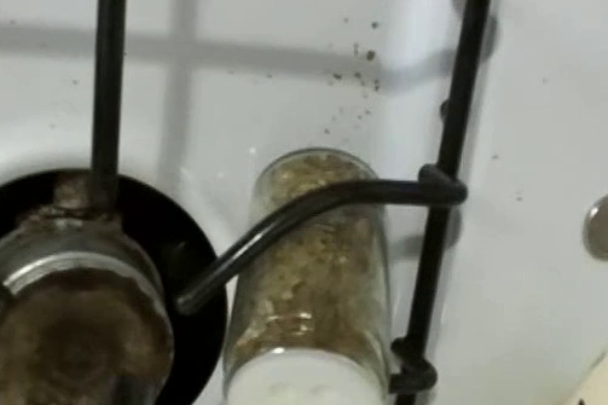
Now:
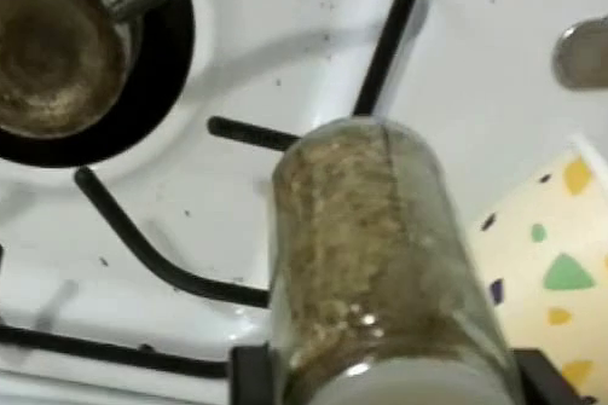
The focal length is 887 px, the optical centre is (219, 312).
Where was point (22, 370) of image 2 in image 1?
out of view
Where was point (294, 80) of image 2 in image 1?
hidden
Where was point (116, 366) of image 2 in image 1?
out of view
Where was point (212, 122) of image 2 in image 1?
hidden
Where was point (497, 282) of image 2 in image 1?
out of view
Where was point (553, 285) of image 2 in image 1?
out of view
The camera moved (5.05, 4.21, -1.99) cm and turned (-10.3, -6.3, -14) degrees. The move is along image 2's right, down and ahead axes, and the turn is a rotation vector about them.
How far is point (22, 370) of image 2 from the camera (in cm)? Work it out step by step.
In image 1: out of view, so can't triangulate
Depth by eye: about 36.3 cm
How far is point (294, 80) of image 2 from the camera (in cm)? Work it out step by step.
In image 1: hidden, so can't triangulate
Depth by eye: about 31.3 cm
